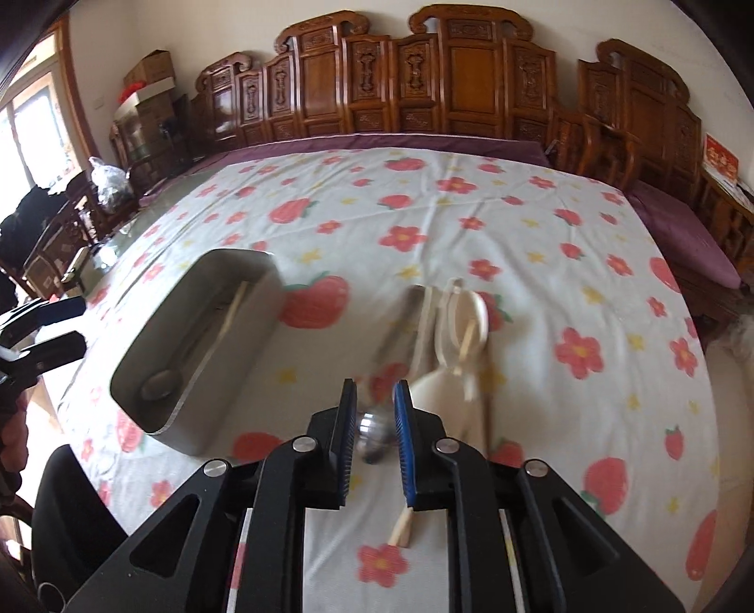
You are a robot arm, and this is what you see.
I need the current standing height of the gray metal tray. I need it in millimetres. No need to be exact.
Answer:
55
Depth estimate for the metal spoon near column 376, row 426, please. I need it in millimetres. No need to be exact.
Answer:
200
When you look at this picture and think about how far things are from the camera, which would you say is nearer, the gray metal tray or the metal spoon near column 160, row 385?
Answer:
metal spoon
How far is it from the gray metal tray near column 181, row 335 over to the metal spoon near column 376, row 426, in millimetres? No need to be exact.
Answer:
250
